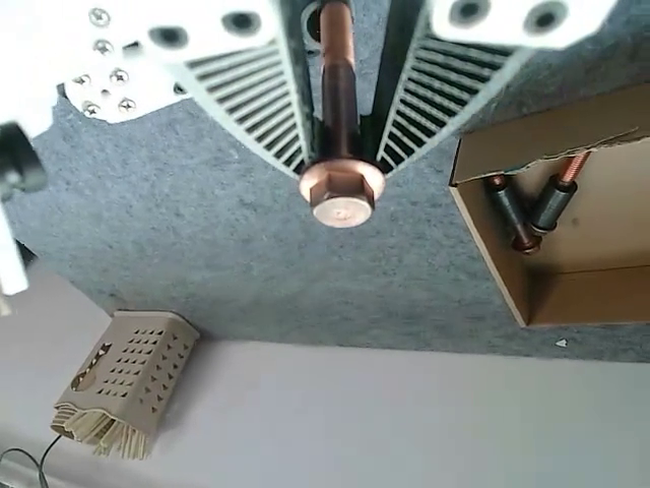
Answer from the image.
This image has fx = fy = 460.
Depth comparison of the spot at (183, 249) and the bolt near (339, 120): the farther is the spot at (183, 249).
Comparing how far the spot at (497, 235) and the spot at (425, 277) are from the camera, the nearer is the spot at (497, 235).
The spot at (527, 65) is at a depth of 25.6 cm.
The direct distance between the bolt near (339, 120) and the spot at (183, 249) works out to 42.8 cm.
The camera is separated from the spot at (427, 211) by 36.1 cm.
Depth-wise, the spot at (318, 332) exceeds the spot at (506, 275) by 24.1 cm.
